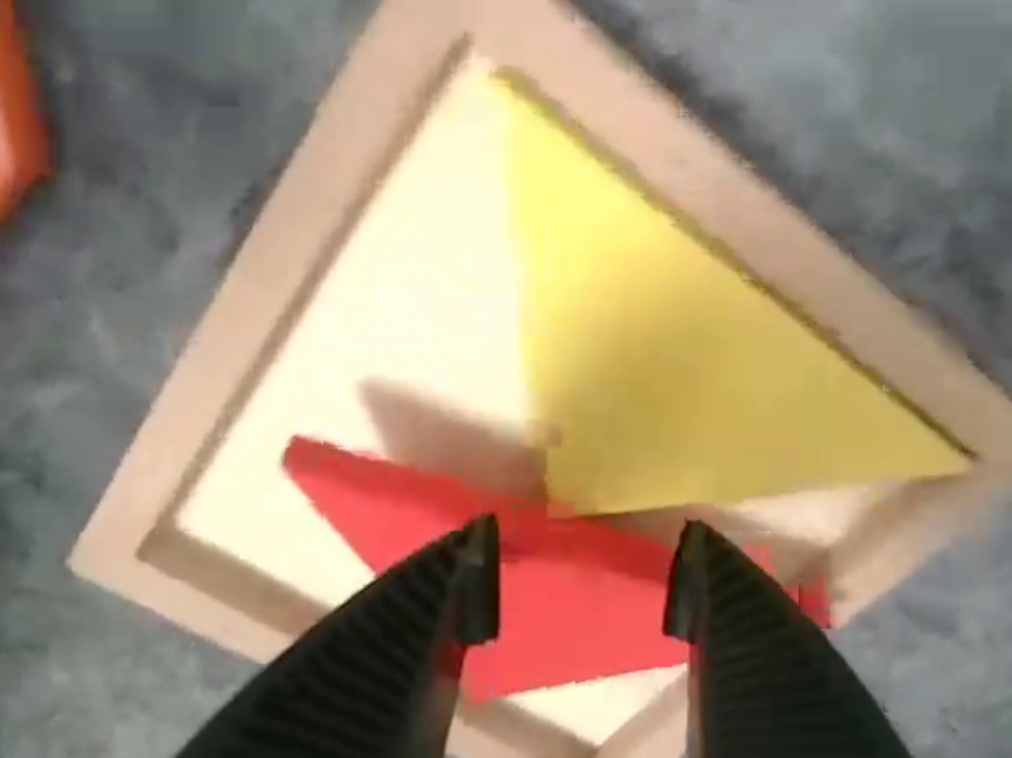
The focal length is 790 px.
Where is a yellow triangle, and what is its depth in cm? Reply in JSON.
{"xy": [684, 392], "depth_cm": 12.2}
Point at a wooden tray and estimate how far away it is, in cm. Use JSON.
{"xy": [397, 362], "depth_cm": 12.7}
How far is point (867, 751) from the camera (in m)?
0.08
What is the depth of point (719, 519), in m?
0.14
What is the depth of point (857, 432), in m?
0.12
